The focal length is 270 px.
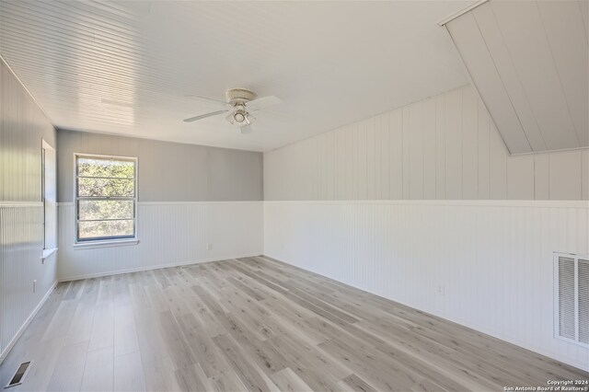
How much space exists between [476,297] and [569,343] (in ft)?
2.32

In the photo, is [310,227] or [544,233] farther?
[310,227]

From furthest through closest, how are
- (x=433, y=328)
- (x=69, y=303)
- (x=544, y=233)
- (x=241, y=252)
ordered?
(x=241, y=252)
(x=69, y=303)
(x=433, y=328)
(x=544, y=233)

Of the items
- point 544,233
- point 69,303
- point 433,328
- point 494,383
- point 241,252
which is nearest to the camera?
point 494,383

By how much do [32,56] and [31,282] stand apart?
2441 mm

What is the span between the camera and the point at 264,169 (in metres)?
6.62

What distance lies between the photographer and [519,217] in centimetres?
251

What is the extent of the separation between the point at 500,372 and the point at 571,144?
1.94 meters

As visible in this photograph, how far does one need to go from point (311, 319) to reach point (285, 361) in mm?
821

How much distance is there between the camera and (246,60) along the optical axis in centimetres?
231

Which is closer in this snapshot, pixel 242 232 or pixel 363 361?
pixel 363 361

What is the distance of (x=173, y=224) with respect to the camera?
5508 millimetres

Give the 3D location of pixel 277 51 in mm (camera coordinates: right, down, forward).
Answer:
(-139, -1179, 2189)

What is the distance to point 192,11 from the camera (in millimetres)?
1715

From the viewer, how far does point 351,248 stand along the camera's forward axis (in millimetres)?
4266

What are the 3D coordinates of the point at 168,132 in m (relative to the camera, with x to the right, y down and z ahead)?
(-2.25, -1.13, 4.78)

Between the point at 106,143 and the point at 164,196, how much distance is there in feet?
4.49

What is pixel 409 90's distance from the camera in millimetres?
2961

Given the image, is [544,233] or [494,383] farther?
[544,233]

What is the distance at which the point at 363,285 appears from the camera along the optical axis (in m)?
4.04

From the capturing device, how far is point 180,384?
199 cm

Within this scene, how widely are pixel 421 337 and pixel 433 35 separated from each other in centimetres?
269

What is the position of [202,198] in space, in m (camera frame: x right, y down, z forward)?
(-2.01, 0.05, 5.86)
